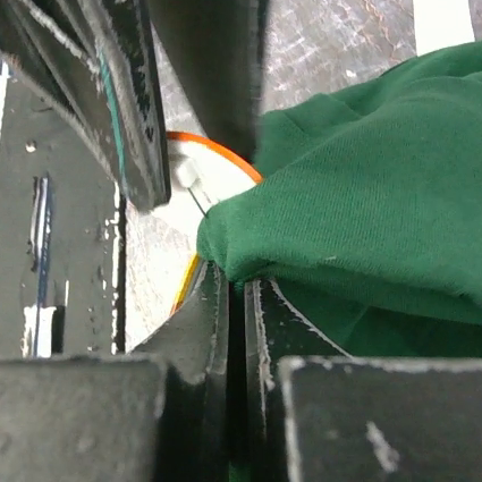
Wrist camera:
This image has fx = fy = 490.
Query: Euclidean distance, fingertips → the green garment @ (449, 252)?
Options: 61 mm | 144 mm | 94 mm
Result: 61 mm
